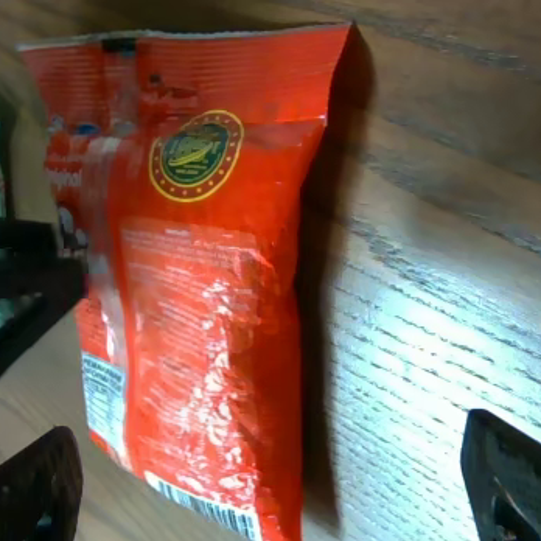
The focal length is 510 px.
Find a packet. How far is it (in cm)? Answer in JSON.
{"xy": [188, 111], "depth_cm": 14.3}
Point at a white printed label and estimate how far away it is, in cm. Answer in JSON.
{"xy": [240, 520], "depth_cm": 15.2}
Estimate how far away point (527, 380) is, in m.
0.117
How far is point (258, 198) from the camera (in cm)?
12.5
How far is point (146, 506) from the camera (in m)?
0.242
